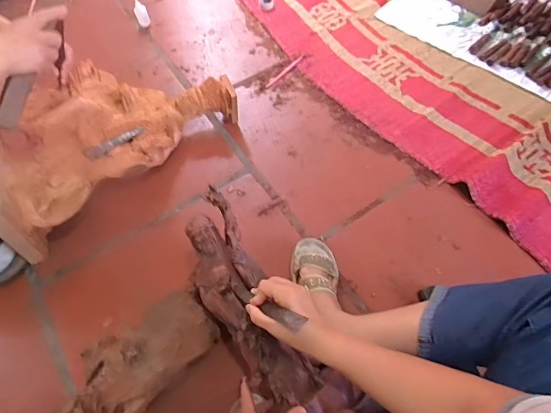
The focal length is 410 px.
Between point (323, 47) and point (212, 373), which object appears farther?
point (323, 47)

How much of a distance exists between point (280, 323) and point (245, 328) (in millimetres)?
84

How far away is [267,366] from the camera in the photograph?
593mm

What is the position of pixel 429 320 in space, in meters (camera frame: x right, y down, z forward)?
(0.222, 0.164, 0.580)

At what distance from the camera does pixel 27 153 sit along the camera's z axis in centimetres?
79.9

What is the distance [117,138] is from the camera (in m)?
0.893

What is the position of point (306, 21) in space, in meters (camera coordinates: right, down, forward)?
(0.098, -0.576, 1.238)

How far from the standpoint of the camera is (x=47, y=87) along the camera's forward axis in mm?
921

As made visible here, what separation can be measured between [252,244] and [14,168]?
46.6cm

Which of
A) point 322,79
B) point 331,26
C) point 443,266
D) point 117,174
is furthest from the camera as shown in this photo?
point 331,26

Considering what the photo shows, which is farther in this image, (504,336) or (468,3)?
(468,3)

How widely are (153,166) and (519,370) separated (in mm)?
779

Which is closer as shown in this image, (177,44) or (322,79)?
(322,79)

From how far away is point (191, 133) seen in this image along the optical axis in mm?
1028

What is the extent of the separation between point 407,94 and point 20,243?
95.5cm

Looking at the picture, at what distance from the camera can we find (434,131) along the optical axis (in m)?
0.987

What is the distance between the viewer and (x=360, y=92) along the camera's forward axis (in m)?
1.044

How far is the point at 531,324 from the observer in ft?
1.641

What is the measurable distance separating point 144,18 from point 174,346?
40.77 inches

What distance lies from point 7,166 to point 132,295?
13.01 inches

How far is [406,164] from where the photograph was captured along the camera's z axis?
93.2 centimetres

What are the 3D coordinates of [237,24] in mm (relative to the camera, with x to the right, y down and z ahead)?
(-116, -569, 1254)

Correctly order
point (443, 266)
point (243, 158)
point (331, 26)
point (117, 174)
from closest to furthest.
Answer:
point (443, 266), point (117, 174), point (243, 158), point (331, 26)
